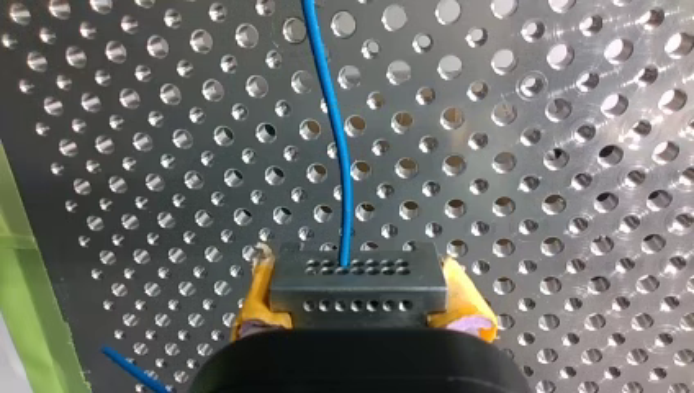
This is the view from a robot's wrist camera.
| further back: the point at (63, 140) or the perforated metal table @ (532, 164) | point at (63, 140) |
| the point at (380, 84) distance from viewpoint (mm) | 200 |
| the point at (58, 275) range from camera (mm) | 273 |
